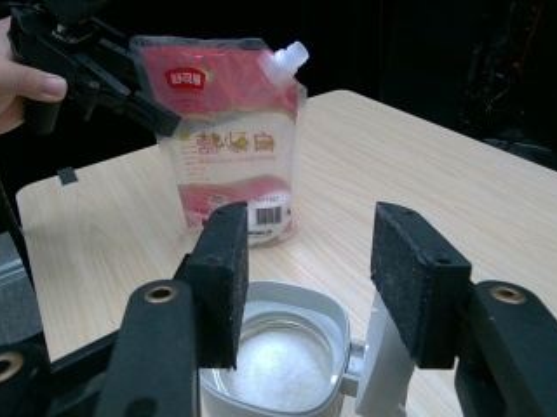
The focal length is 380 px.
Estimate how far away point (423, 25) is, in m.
1.430
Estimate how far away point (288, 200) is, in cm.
37.5
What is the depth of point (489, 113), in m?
1.784
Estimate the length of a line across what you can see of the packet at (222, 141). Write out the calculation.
Actual span ≈ 13.0 cm
Edge pixels: (157, 140), (298, 143)
Apparent span = √((298 − 157)² + (143 − 140)²) = 141 px
